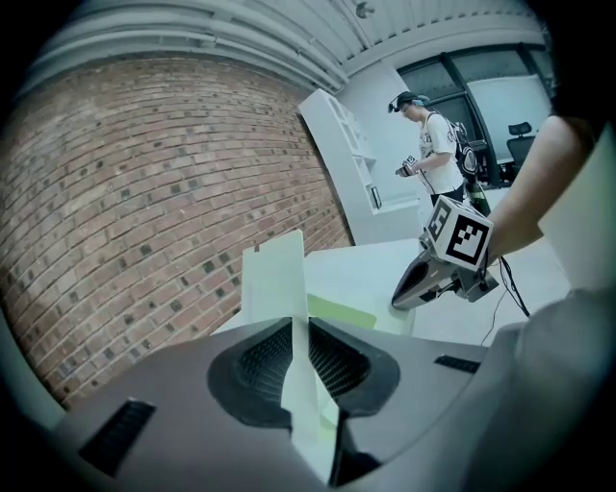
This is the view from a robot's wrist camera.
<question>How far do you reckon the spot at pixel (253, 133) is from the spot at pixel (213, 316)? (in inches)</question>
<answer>40.5 inches</answer>
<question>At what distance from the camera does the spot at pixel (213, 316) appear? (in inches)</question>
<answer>20.0 inches</answer>
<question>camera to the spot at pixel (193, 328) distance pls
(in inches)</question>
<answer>17.5 inches</answer>
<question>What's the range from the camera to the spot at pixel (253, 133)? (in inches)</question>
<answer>29.3 inches</answer>
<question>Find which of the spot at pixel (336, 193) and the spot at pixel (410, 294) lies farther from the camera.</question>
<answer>the spot at pixel (336, 193)</answer>
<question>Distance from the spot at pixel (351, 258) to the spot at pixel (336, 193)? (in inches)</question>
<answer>35.3 inches</answer>
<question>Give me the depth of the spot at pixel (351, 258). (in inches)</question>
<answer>25.1 inches</answer>
